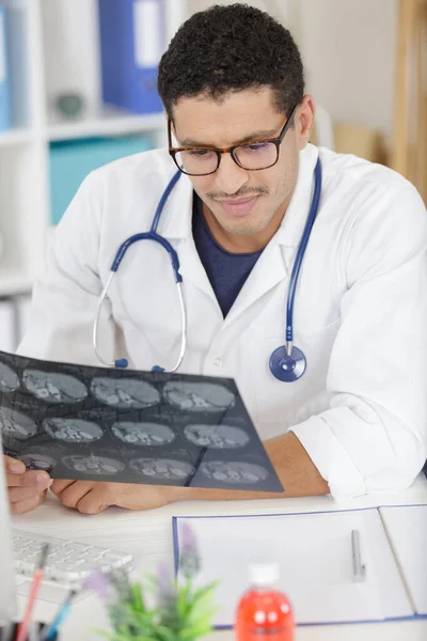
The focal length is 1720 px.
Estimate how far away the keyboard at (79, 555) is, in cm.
189.9
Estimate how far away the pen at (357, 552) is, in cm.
187.1
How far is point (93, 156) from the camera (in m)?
3.26
